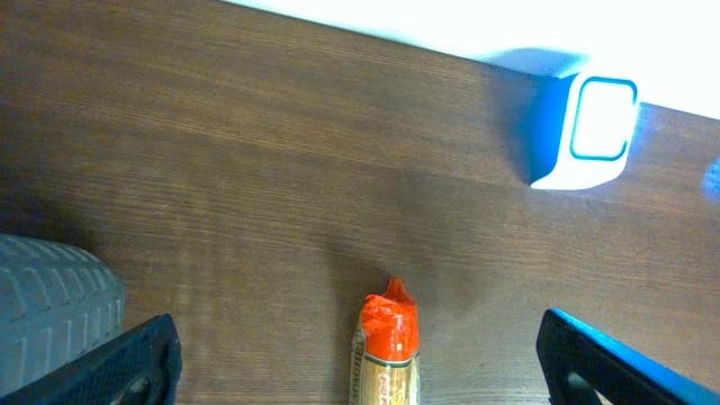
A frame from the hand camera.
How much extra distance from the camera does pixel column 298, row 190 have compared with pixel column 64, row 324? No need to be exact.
163 millimetres
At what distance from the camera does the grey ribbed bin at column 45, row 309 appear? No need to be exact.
207 millimetres
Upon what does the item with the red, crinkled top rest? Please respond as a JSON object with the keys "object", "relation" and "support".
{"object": "item with the red, crinkled top", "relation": "on", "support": "brown wood-grain surface"}
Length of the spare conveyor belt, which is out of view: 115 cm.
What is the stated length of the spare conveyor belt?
The stated length of the spare conveyor belt is 115 cm.
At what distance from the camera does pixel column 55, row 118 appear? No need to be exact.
346 millimetres
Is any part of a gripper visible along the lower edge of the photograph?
Yes, it is.
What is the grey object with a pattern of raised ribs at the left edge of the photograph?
It appears to be a grey plastic bin or basket, only part of which is in view.
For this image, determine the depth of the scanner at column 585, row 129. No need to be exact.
386 millimetres
